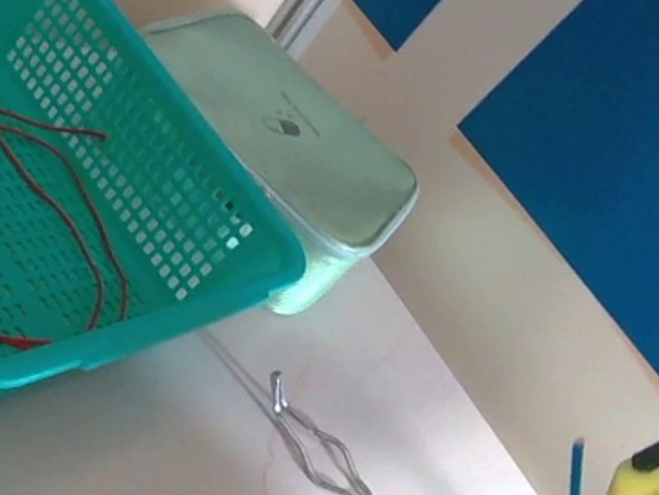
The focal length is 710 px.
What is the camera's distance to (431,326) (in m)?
0.796

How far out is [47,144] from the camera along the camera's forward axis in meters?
0.516

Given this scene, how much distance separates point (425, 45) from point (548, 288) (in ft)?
0.934

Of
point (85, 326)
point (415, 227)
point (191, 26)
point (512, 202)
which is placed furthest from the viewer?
point (415, 227)

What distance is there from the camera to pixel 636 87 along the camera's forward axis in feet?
2.214

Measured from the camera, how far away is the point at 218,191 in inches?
18.91

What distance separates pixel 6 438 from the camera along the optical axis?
35.5 centimetres

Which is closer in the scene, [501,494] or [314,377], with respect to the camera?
[314,377]

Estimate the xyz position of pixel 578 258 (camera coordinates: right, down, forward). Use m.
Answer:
(0.233, 0.012, 0.707)

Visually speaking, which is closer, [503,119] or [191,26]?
[191,26]

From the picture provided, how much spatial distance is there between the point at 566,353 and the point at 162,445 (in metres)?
0.443

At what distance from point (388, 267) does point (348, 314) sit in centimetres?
18.5

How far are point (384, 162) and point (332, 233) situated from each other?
0.552 ft

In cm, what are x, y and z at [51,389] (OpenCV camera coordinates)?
(-16.3, 8.3, 39.4)

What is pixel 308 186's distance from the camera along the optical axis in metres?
0.569

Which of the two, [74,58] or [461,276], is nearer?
[74,58]

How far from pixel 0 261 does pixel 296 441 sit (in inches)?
9.27

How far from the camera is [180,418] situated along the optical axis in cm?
44.3

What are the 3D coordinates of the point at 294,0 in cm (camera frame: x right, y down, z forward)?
(-4.3, -28.4, 84.5)

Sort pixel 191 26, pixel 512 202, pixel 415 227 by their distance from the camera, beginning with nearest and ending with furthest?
pixel 191 26 < pixel 512 202 < pixel 415 227

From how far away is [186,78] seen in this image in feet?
1.821

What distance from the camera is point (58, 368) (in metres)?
0.285

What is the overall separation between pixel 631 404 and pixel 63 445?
0.527 m
